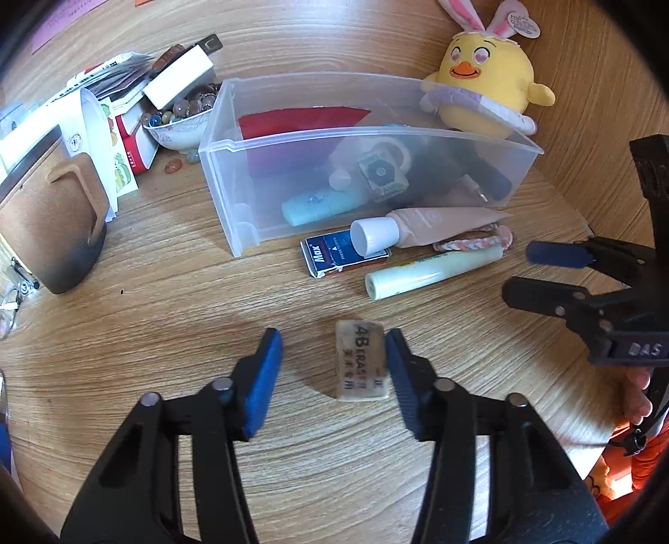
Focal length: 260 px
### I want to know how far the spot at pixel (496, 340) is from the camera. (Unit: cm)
13.1 cm

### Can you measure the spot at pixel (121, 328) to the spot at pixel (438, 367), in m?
0.192 m

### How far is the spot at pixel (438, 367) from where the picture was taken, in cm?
12.2 cm

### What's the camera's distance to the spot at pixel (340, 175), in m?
0.134 m

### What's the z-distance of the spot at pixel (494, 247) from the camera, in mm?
156 mm

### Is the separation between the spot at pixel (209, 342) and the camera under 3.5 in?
no

